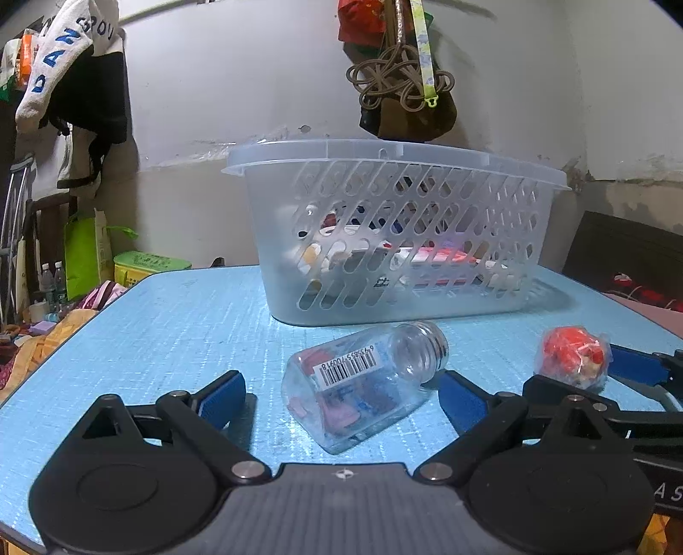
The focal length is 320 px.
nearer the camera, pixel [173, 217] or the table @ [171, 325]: The table @ [171, 325].
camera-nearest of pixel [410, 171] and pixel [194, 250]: Pixel [410, 171].
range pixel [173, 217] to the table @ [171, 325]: 0.930 m.
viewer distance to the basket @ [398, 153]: 0.176 m.
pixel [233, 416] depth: 0.137 m.
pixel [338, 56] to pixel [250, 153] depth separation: 0.666 m.
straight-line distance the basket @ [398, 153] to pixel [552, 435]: 0.169 m.
